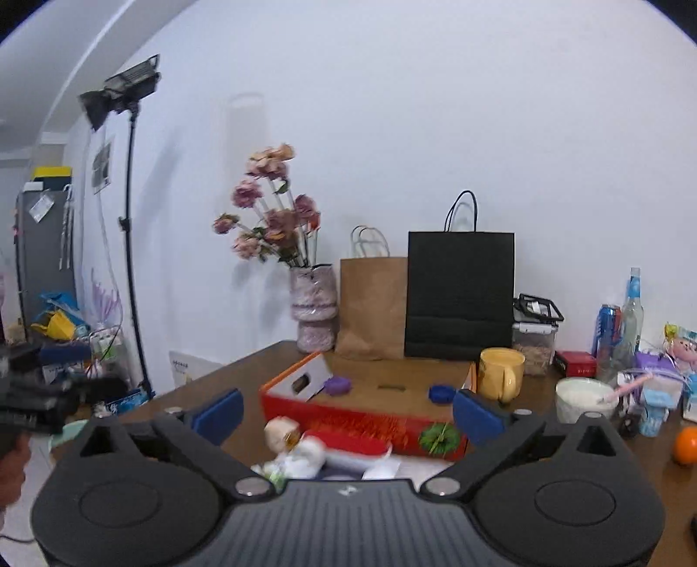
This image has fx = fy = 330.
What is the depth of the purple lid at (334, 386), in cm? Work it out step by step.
Physical span: about 5.5 cm
Opposite edges: (324, 386), (351, 386)
Span in pixels = 351 - 324 = 27 px
Distance from the camera = focal length * physical span / span in pixels = 330 * 5.5 / 27 = 67.2 cm
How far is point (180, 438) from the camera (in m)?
0.069
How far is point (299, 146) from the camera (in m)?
0.915
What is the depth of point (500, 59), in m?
0.601
